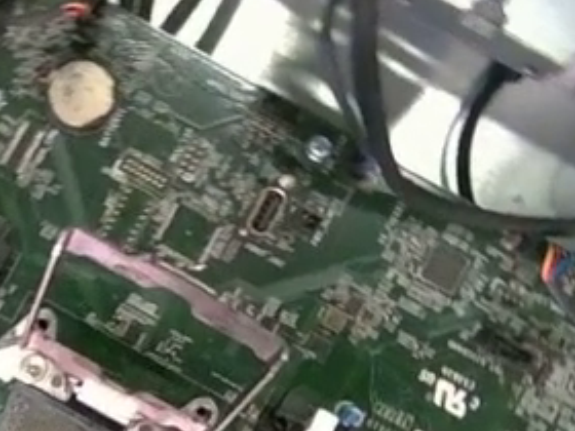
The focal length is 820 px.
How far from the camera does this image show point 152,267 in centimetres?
24.4

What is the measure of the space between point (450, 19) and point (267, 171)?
8.3 cm

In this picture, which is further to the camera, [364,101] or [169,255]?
[169,255]

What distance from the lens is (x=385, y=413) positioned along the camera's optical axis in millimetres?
254

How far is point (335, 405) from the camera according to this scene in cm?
25.0

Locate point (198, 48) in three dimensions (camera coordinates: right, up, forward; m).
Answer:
(-0.029, 0.054, 0.269)

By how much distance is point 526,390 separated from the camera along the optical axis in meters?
0.263

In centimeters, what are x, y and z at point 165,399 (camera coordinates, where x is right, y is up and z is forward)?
(-3.6, -5.5, 24.0)

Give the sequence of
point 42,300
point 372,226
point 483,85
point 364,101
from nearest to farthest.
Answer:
point 364,101 < point 42,300 < point 372,226 < point 483,85

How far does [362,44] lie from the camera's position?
202 millimetres

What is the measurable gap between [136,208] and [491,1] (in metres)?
0.115

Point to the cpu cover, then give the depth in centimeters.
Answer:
[173, 286], 24.4 centimeters

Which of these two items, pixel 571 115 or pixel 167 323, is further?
pixel 571 115

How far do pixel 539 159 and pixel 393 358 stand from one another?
0.274 feet

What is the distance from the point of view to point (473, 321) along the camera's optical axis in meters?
0.262

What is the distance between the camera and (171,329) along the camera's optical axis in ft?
0.798

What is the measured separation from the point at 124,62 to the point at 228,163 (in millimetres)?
44

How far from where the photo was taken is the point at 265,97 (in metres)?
0.252
